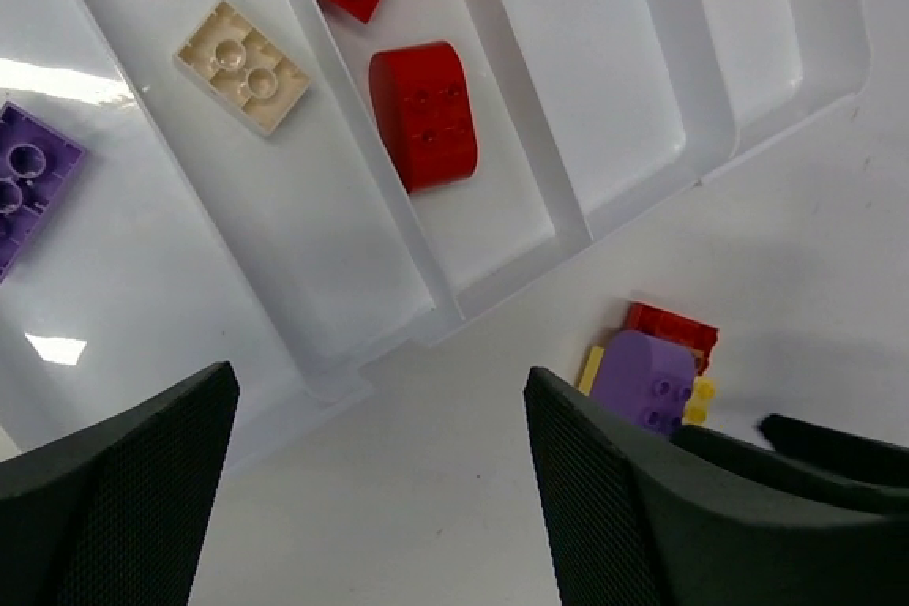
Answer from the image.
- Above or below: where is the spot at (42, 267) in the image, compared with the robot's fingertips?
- The spot at (42, 267) appears above the robot's fingertips in the image.
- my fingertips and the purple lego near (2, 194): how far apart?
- That's about 7.1 inches.
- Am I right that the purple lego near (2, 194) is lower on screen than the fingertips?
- No.
